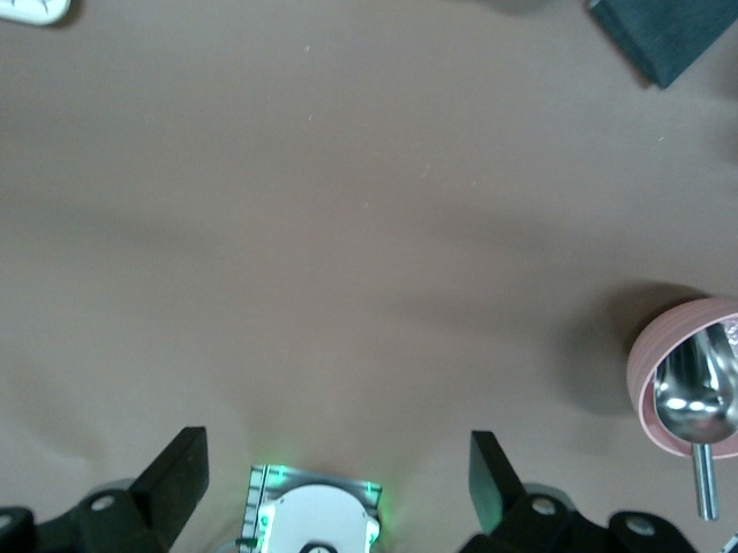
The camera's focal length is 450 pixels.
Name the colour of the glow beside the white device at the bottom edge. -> Green
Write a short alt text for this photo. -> Robot gripper above a mostly bare surface
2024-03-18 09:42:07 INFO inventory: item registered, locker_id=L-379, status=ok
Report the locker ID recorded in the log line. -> L-379
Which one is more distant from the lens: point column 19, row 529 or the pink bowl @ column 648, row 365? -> The pink bowl @ column 648, row 365.
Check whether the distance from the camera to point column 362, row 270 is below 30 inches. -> Yes.
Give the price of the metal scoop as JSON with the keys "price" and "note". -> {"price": null, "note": "The photo can't show what the scoop cost."}
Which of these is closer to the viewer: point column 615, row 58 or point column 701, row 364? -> Point column 615, row 58.
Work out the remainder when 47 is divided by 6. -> The remainder is 5, since 6 times 7 is 42.
